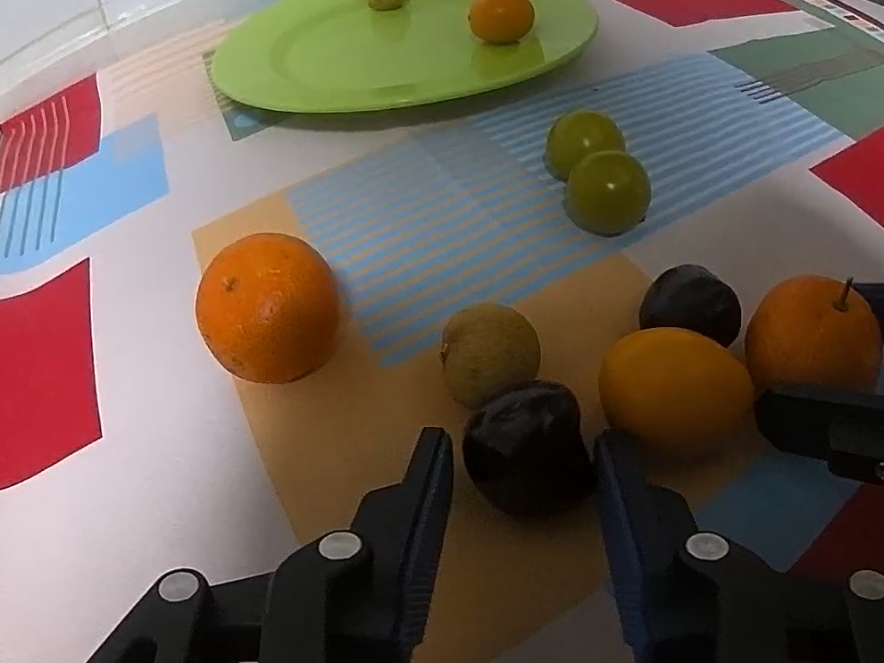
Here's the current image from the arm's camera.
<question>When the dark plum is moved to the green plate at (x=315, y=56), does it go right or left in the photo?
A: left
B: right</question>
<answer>A</answer>
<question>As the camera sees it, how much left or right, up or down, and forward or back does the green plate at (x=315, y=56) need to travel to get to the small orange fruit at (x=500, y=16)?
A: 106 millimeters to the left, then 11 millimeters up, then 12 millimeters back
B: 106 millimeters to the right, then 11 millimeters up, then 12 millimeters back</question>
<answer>B</answer>
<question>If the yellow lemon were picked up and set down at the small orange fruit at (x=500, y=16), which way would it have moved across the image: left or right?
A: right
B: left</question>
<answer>B</answer>
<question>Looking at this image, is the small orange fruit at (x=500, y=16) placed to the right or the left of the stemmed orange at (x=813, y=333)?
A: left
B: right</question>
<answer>A</answer>
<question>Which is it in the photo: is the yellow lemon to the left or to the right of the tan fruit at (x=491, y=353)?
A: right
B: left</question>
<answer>A</answer>
